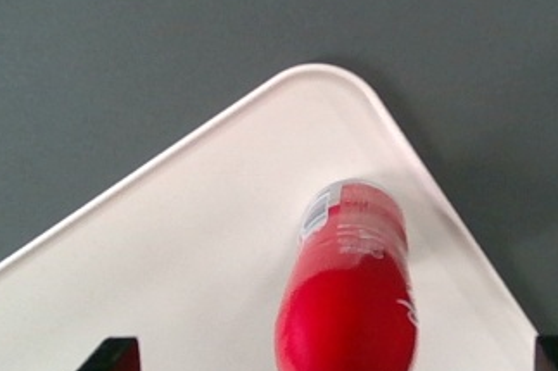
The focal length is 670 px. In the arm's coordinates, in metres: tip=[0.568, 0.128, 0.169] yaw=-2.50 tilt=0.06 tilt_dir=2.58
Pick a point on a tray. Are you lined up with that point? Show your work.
Tray: pixel (178, 257)
Spot straight below the gripper: (347, 160)
Error right in the image ≈ -0.088 m
Error up in the image ≈ -0.049 m
Image right, in the arm's axes = (cos(yaw), sin(yaw)) = (cos(-2.50), sin(-2.50)) = (-0.801, -0.598)
Image up, in the arm's axes = (-sin(yaw), cos(yaw)) = (0.598, -0.801)
Move = error right * image right + error up * image up = -0.088 * (-0.801, -0.598) + (-0.049) * (0.598, -0.801) = (0.041, 0.092) m
Goal = tip + move = (0.568, 0.128) + (0.041, 0.092) = (0.609, 0.220) m
Distance to move = sqrt(0.041^2 + 0.092^2) = 0.101 m
Lined up (within 0.02 m)? 0.101 >= 0.02, so no
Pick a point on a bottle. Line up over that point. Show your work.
Bottle: pixel (348, 326)
Spot straight below the gripper: (347, 160)
Error right in the image ≈ 0.003 m
Error up in the image ≈ -0.023 m
Image right, in the arm's axes = (cos(yaw), sin(yaw)) = (cos(-2.50), sin(-2.50)) = (-0.801, -0.598)
Image up, in the arm's axes = (-sin(yaw), cos(yaw)) = (0.598, -0.801)
Move = error right * image right + error up * image up = 0.003 * (-0.801, -0.598) + (-0.023) * (0.598, -0.801) = (-0.016, 0.017) m
Goal = tip + move = (0.568, 0.128) + (-0.016, 0.017) = (0.552, 0.145) m
Distance to move = sqrt((-0.016)^2 + 0.017^2) = 0.023 m
Already lined up (within 0.02 m)? 0.023 >= 0.02, so no
